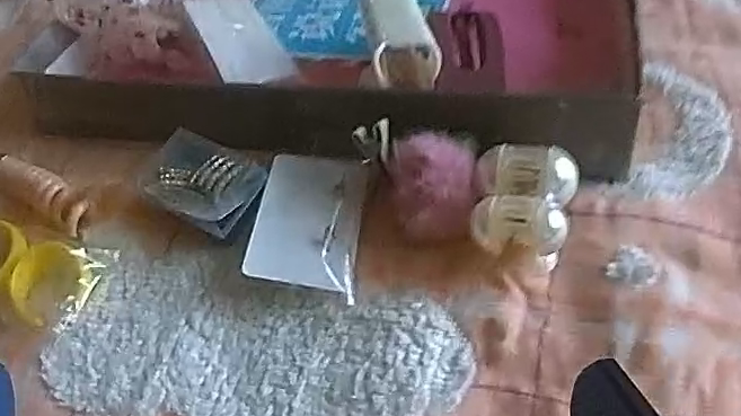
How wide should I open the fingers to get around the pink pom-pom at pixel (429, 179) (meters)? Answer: 0.032 m
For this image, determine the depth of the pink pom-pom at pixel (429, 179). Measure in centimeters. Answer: 24.4 cm
